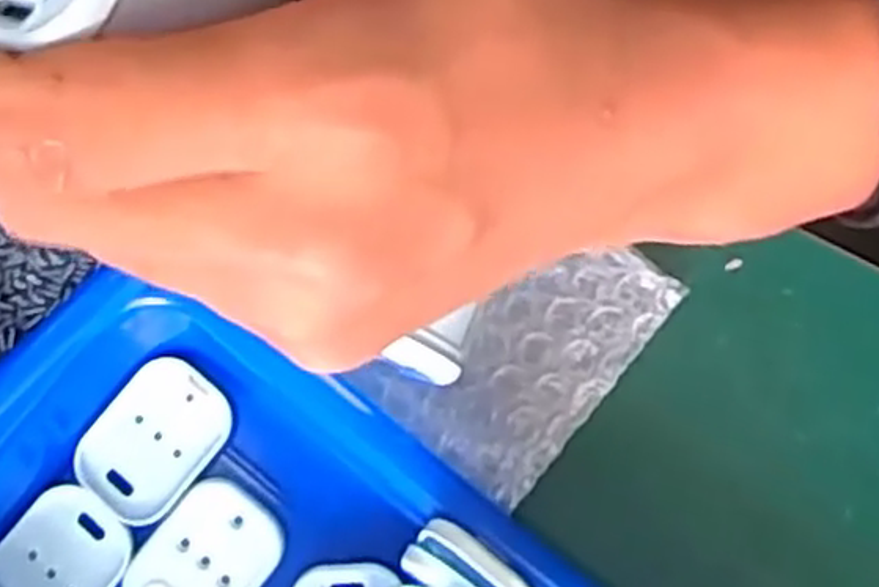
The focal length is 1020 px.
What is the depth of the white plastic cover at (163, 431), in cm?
26.6
